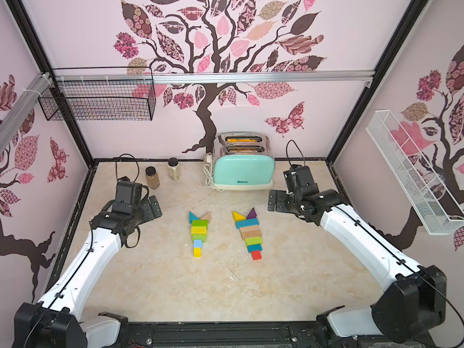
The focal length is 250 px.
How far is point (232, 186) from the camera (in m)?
1.080
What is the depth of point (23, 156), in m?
0.816
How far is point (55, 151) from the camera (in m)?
0.993
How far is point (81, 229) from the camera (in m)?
1.015
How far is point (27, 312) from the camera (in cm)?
40.1
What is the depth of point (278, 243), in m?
0.965
